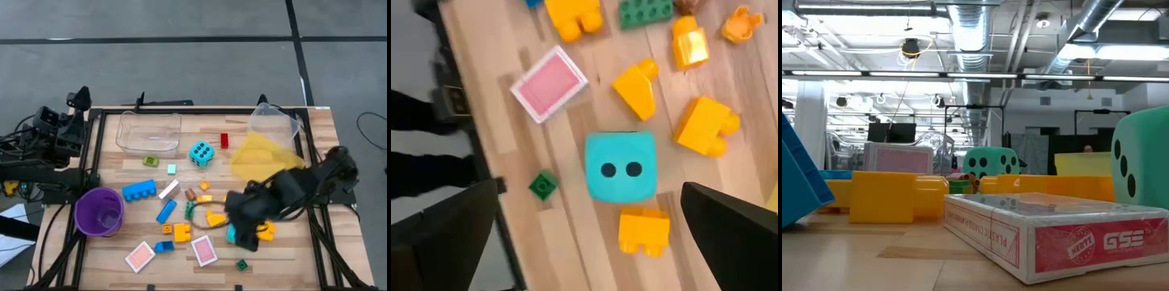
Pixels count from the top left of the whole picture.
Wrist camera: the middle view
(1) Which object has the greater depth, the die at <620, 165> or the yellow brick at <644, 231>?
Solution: the yellow brick
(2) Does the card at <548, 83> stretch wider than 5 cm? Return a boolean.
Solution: true
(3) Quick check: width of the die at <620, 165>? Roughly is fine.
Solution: 8 cm
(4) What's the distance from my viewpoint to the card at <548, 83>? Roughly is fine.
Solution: 36 cm
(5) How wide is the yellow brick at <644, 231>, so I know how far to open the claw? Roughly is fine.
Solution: 7 cm
